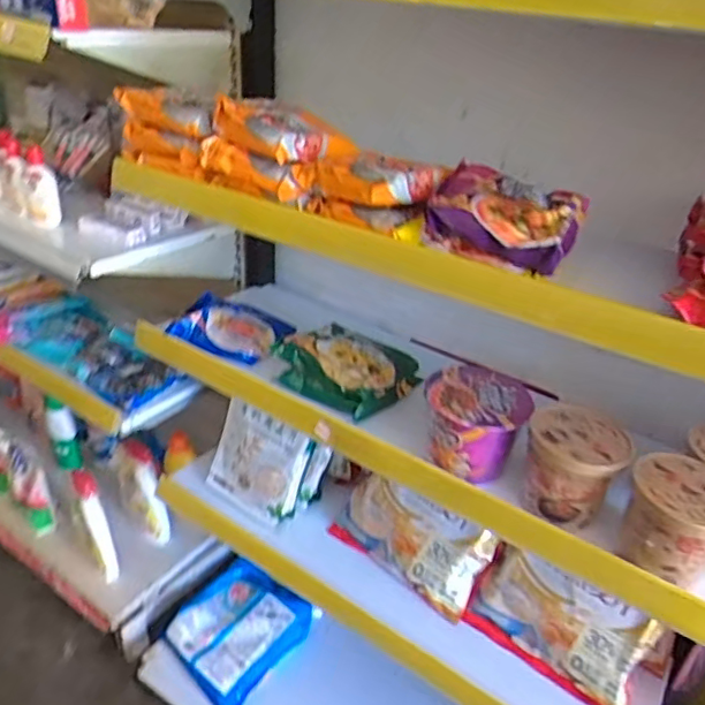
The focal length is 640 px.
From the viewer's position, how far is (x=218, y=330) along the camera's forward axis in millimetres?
1001

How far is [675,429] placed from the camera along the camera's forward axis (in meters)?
0.97

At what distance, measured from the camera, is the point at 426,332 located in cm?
113.3

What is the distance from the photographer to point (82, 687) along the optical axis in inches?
55.07

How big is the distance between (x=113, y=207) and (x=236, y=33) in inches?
13.90

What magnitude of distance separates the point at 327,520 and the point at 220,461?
22.7 cm

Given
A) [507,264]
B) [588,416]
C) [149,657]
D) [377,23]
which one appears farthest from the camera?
[149,657]

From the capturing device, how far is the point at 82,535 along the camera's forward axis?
148.3 centimetres

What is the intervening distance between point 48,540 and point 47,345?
0.49m

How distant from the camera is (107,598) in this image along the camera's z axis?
4.649ft

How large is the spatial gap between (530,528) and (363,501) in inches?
17.61

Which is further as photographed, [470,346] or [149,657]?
[149,657]

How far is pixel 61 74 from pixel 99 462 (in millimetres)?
940

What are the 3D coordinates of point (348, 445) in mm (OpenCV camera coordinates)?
(-5, 123, 852)

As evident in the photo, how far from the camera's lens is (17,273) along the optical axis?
1.49 metres

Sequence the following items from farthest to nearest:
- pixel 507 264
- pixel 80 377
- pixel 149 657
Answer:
pixel 149 657 > pixel 80 377 > pixel 507 264

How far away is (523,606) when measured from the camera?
99.2 cm

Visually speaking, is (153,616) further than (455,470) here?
Yes

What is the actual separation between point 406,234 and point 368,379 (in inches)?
10.02

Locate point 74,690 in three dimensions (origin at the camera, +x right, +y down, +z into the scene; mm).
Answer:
(-599, 728, 1389)

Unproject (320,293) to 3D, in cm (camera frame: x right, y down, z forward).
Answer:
(-6.0, -11.2, 122.1)

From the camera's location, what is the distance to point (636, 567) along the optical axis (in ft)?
2.25

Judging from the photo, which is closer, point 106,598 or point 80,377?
point 80,377
